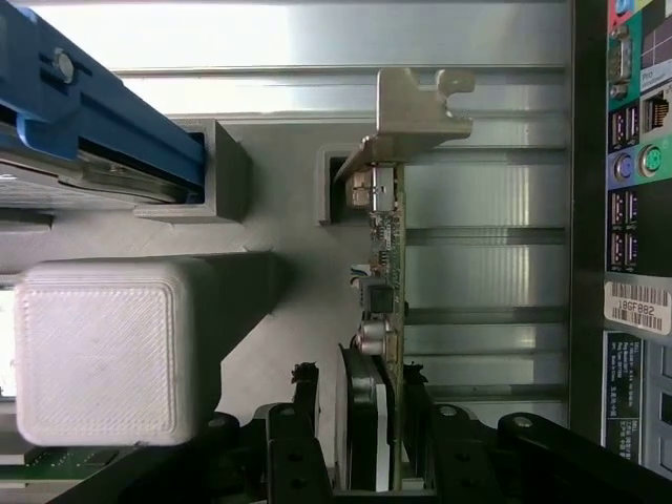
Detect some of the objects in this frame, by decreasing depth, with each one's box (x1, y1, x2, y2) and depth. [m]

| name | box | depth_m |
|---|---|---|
| green circuit board | [0, 447, 134, 483] | 0.186 |
| white plastic box | [15, 257, 224, 446] | 0.060 |

